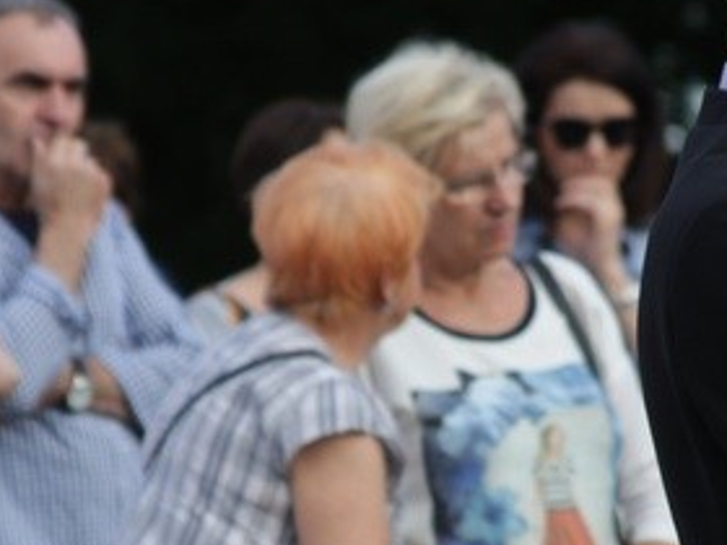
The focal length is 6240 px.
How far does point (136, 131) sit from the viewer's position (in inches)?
1093

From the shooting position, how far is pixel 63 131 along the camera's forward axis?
13630mm

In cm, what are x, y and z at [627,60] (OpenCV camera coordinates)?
(61, -49, 1447)

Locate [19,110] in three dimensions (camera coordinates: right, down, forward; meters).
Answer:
(-0.75, -0.35, 13.64)

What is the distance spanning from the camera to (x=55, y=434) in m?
12.7

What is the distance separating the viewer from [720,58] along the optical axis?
28.0 meters

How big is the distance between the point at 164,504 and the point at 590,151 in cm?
407

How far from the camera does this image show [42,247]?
1329cm

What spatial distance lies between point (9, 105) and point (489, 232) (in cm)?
228

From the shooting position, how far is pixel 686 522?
7.17 meters

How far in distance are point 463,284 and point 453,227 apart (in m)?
0.11

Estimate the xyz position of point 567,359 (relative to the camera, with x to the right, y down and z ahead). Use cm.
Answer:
(37, 16, 1139)

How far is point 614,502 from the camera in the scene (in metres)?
11.4

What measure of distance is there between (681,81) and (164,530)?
711 inches

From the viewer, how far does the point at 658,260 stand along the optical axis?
23.3 ft

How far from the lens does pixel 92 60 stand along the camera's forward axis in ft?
87.8

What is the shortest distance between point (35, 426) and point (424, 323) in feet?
5.23

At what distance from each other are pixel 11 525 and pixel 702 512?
5.51 m
